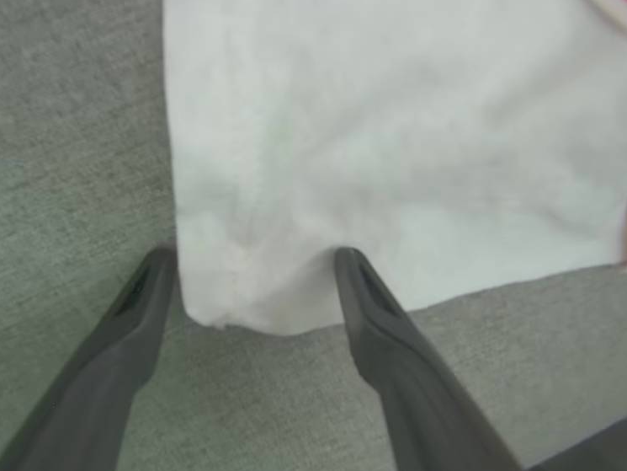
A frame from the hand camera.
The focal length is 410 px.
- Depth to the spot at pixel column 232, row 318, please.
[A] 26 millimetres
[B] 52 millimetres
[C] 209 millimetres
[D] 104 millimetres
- D
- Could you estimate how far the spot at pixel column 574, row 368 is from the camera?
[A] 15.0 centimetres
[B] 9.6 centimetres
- A
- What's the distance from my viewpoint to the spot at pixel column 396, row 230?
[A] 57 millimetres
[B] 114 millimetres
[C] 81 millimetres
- B
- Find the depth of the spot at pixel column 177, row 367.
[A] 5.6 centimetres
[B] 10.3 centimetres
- B
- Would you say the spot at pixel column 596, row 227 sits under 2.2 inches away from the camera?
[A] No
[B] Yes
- A
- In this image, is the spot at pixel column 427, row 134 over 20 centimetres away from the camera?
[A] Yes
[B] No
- B
